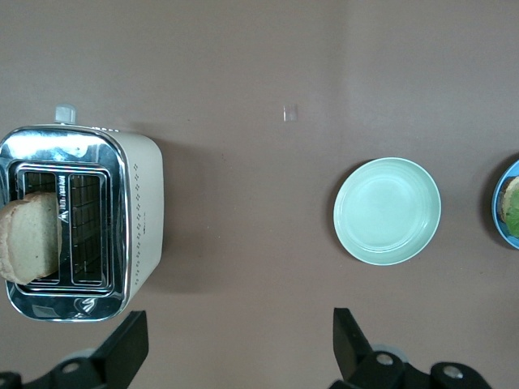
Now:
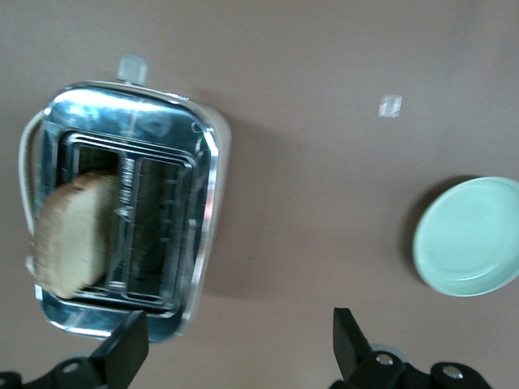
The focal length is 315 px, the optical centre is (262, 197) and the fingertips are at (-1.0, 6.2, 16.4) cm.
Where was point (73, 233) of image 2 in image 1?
[23, 234]
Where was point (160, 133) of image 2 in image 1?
[79, 154]
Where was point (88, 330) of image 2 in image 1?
[49, 314]
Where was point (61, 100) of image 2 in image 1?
[8, 141]
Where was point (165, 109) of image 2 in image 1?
[81, 137]
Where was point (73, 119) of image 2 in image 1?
[17, 153]
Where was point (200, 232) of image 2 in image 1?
[122, 225]
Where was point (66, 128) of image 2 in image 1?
[13, 160]
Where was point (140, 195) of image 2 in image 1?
[75, 203]
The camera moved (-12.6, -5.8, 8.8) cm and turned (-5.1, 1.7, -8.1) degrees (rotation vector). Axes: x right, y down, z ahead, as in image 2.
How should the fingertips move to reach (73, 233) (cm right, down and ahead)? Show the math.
Match in image 1: (23, 234)
Lens distortion: small
Corrected for the turn = (23, 234) rotated by (5.1, -1.7, 8.1) degrees = (7, 171)
Disparity in x = 7 − 73 = -66 px
Pixels from centre = 7 − 262 = -255 px
Depth = (focal length × move right − pixels from centre × move ahead) ÷ disparity = (315 × (-12.6) − (-255) × 8.8) ÷ (-66) = (-3969 − (-2244)) ÷ (-66) = -1725 ÷ (-66) = 26.1 cm
Right of the camera ≈ -15.8 cm
Down from the camera ≈ 3.0 cm
Offset = (right, down, depth) − fingertips = (-15.8, 3.0, 26.1) − (-1.0, 6.2, 16.4) = (-14.8, -3.2, 9.7) cm
Would the fingertips close on that exact spot? no
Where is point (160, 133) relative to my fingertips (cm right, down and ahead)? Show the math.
Match in image 1: (79, 154)
Lens distortion: small
Corrected for the turn = (79, 154) rotated by (5.1, -1.7, 8.1) degrees = (73, 97)
Disparity in x = 73 − 160 = -87 px
Pixels from centre = 73 − 262 = -189 px
Depth = (focal length × move right − pixels from centre × move ahead) ÷ disparity = (315 × (-12.6) − (-189) × 8.8) ÷ (-87) = (-3969 − (-1663.2)) ÷ (-87) = -2305.8 ÷ (-87) = 26.5 cm
Right of the camera = (x − centre x) × depth ÷ focal length = (160 − 262) × 26.5 ÷ 315 = -8.6 cm
Down from the camera = (y − centre y) × depth ÷ focal length = (133 − 197) × 26.5 ÷ 315 = -5.4 cm
Offset = (right, down, depth) − fingertips = (-8.6, -5.4, 26.5) − (-1.0, 6.2, 16.4) = (-7.6, -11.6, 10.1) cm
Would the fingertips close on that exact spot? no
